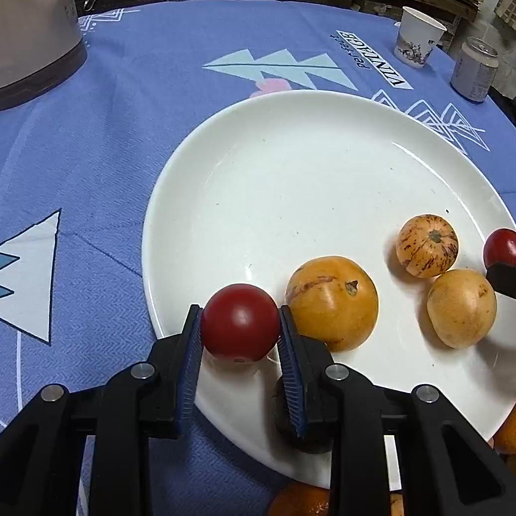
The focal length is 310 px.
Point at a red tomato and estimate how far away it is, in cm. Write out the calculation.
Position in the image: (240, 327)
Edges: (200, 322), (278, 322)
Apparent span = 278 - 200 = 78 px
Real span ≈ 2.8 cm
Distance = focal length · real span / apparent span = 310 · 2.8 / 78 = 11.1 cm
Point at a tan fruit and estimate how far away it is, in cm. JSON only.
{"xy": [331, 296], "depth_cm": 11.6}
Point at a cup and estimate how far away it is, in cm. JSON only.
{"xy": [419, 30], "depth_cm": 30.2}
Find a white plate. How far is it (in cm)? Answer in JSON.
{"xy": [284, 180], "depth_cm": 19.6}
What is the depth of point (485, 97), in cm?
31.5
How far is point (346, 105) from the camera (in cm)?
21.3
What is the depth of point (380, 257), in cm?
17.3
